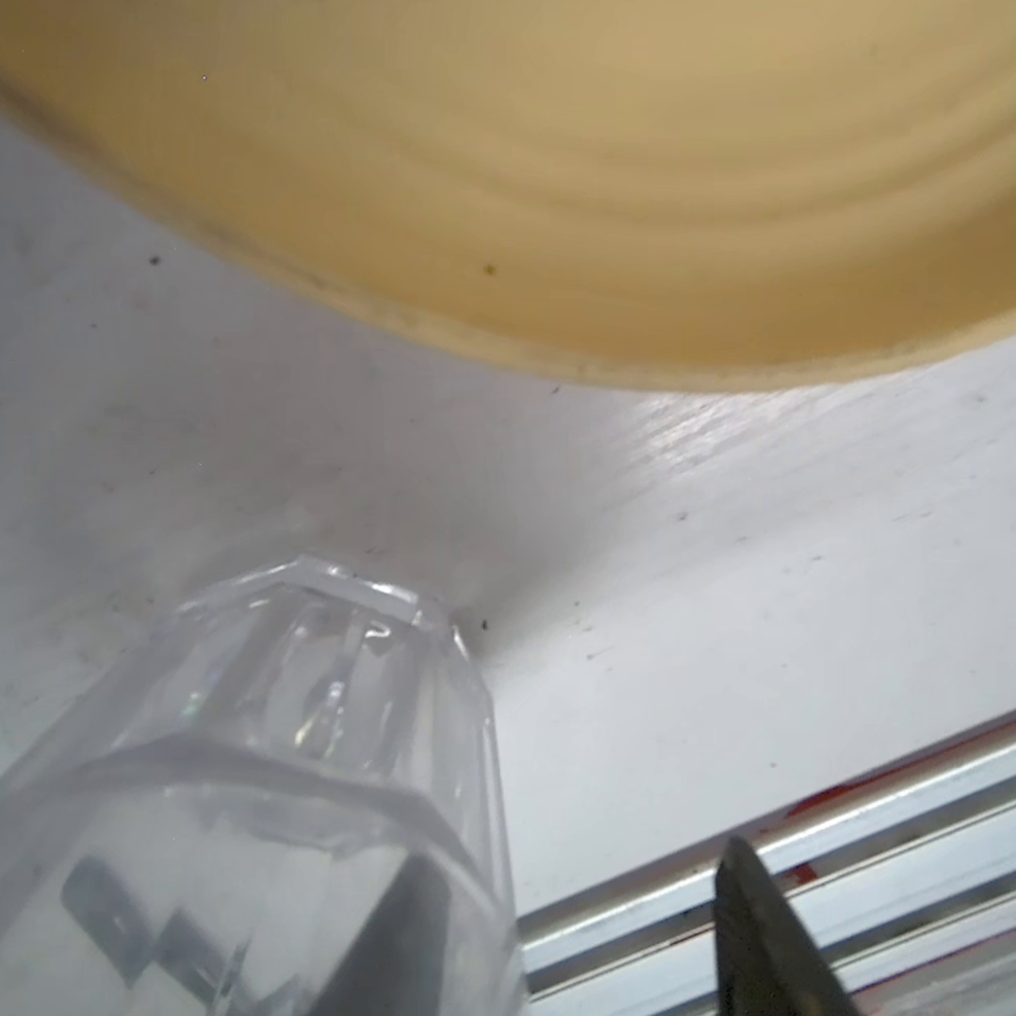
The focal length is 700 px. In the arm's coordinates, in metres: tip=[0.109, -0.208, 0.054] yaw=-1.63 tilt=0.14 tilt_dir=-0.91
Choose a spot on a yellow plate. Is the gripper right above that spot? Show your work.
Yellow plate: pixel (729, 131)
Going straight down, the gripper lands at: (546, 651)
Error right in the image ≈ 0.023 m
Error up in the image ≈ 0.088 m
Image right, in the arm's axes = (cos(yaw), sin(yaw)) = (cos(-1.63), sin(-1.63)) = (-0.059, -0.998)
Image up, in the arm's axes = (-sin(yaw), cos(yaw)) = (0.998, -0.059)
Move = error right · image right + error up · image up = 0.023 · (-0.059, -0.998) + 0.088 · (0.998, -0.059) = (0.086, -0.028) m
Target = tip + move = (0.109, -0.208) + (0.086, -0.028) = (0.195, -0.236) m
Distance to move = √(0.086² + (-0.028)²) = 0.090 m
Lined up (within 0.02 m)? 0.090 ≥ 0.02, so no
